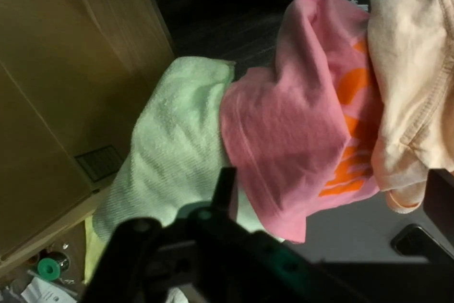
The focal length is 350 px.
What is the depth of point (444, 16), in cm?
20.7
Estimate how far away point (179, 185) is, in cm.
27.3
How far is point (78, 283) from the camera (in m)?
0.739
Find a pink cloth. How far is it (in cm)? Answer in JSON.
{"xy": [302, 106], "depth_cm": 23.4}
